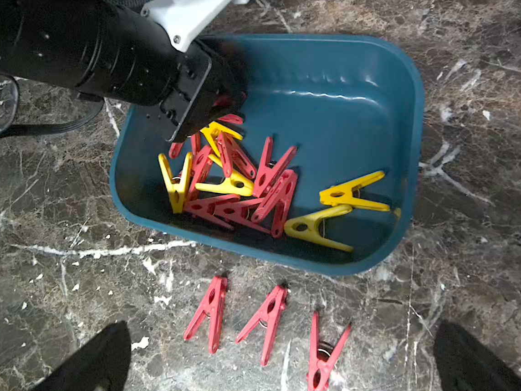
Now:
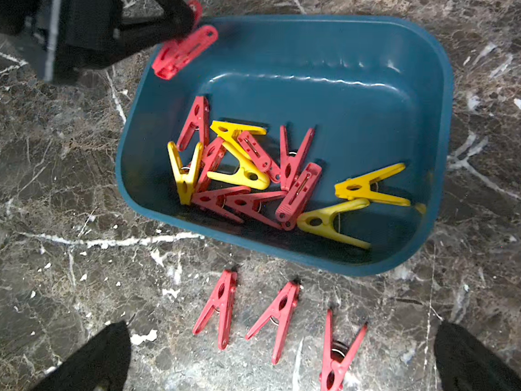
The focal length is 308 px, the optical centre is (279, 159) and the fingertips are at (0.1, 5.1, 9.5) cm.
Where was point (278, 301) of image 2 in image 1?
[266, 304]
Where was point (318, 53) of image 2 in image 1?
[302, 69]
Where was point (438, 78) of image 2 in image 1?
[411, 92]
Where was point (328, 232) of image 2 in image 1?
[314, 237]
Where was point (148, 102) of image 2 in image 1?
[141, 115]
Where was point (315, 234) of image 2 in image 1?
[301, 239]
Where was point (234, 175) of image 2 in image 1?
[221, 184]
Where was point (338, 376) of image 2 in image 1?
[324, 374]
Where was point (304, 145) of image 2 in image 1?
[288, 154]
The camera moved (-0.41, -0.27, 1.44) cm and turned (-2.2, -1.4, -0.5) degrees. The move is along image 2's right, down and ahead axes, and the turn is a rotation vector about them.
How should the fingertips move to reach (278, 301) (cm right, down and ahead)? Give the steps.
Match in image 1: (266, 304)
Lens distortion: small
Without the rotation = (266, 304) rotated by (2.2, 1.4, 0.5) degrees = (272, 290)
Disparity in y = 290 - 301 = -11 px
Pixels from centre = 290 - 159 = 131 px
Depth = (focal length × move down - pixels from centre × move ahead) / disparity = (308 × (-0.27) - 131 × 1.44) / (-11) = (-83.16 - 188.64) / (-11) = -271.8 / (-11) = 24.7 cm
Right of the camera ≈ -0.1 cm
Down from the camera ≈ 10.6 cm
From the fingertips = (right, down, depth) - fingertips = (-0.1, 10.6, 24.7) - (0.1, 5.1, 9.5) = (-0.2, 5.5, 15.2) cm
Between the fingers? no
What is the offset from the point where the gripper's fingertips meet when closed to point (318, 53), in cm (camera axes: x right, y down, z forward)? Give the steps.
Match in image 1: (302, 69)
Lens distortion: small
Without the rotation = (302, 69) rotated by (2.2, 1.4, 0.5) degrees = (311, 56)
Disparity in x = 311 - 318 = -7 px, too small to triangulate
Depth ≈ 26.5 cm
Right of the camera ≈ 3.3 cm
Down from the camera ≈ -8.6 cm
From the fingertips = (right, down, depth) - fingertips = (3.3, -8.6, 26.5) - (0.1, 5.1, 9.5) = (3.2, -13.7, 17.0) cm
Between the fingers? no
